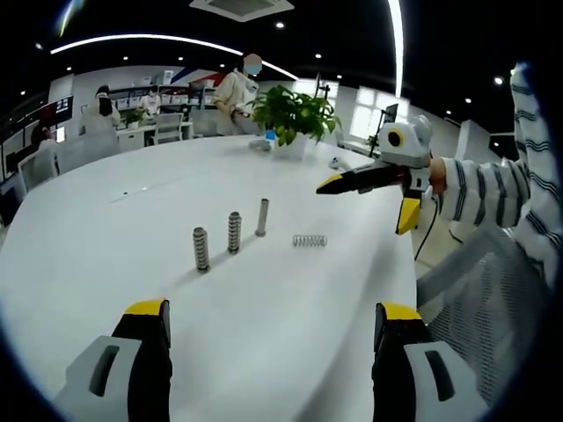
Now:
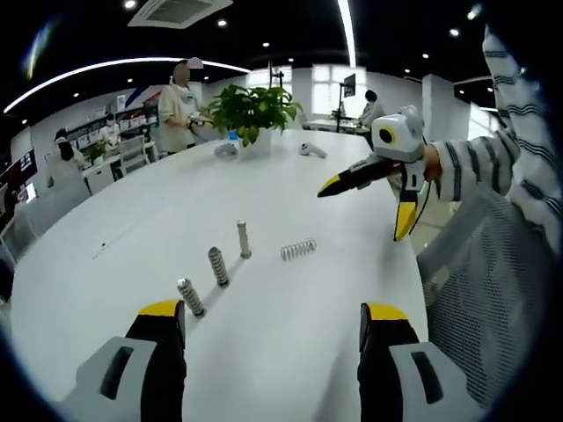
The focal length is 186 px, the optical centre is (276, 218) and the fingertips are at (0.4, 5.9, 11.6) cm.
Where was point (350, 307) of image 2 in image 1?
[351, 306]
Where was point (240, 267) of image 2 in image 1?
[253, 242]
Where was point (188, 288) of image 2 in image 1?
[203, 238]
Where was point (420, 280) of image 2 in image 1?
[415, 297]
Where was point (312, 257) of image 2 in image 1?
[322, 252]
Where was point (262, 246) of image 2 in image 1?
[277, 231]
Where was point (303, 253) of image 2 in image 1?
[313, 246]
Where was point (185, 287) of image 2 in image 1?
[200, 235]
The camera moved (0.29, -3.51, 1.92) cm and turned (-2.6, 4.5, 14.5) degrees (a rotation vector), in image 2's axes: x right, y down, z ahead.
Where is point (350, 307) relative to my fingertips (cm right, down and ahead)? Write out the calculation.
In image 1: (351, 306)
Lens distortion: too large to triangulate
Estimated depth ≈ 18.7 cm
Right of the camera ≈ 8.6 cm
Down from the camera ≈ 10.4 cm
From the fingertips = (right, down, depth) - fingertips = (8.6, 10.4, 18.7) - (0.4, 5.9, 11.6) = (8.2, 4.5, 7.1) cm
Between the fingers? no
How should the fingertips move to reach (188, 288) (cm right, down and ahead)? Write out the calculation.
In image 1: (203, 238)
Lens distortion: too large to triangulate
Estimated depth ≈ 15.7 cm
Right of the camera ≈ -8.5 cm
Down from the camera ≈ 6.8 cm
From the fingertips = (right, down, depth) - fingertips = (-8.5, 6.8, 15.7) - (0.4, 5.9, 11.6) = (-8.9, 0.9, 4.1) cm
Between the fingers? no
